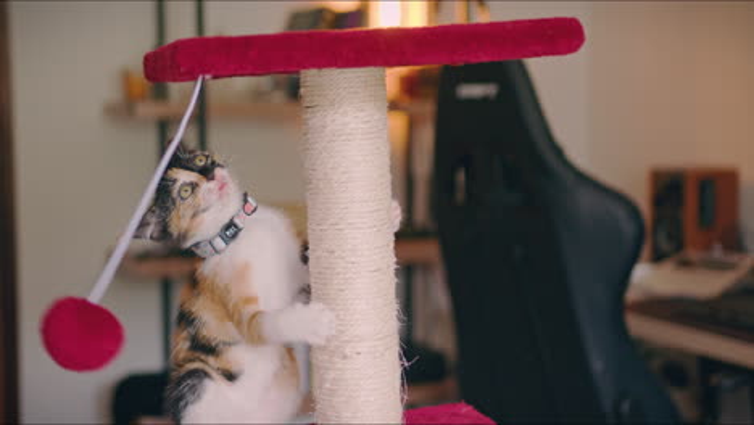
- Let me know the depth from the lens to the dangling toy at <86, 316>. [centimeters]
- 77.7 centimeters
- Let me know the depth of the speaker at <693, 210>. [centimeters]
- 208.1 centimeters
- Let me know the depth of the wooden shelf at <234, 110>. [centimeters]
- 194.9 centimeters
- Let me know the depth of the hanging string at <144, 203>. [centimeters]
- 79.1 centimeters
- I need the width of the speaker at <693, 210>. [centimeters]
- 16.6 centimeters
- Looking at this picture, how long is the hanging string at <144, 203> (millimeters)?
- 179 millimeters
